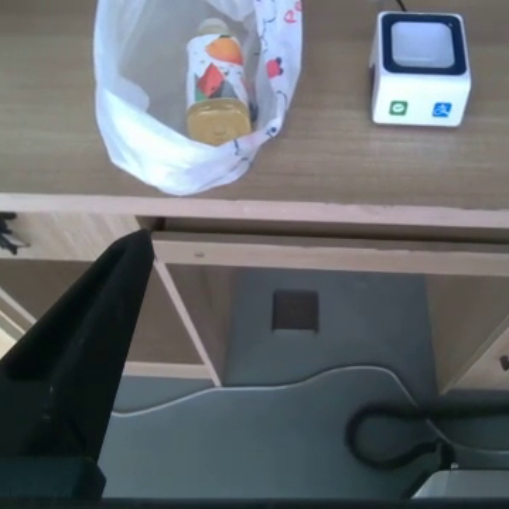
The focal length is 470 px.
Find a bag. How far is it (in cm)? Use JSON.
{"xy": [144, 28], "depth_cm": 51.4}
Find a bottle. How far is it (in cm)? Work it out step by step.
Location: (218, 89)
Opposite edges: (187, 82), (245, 82)
Size in pixels = 245 − 187 = 58 px
Physical size ≈ 5.7 cm
Distance = focal length × physical size / size in pixels = 470 × 5.7 / 58 = 46.2 cm
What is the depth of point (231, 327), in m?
1.164
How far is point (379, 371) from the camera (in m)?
1.103
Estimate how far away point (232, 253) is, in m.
0.569
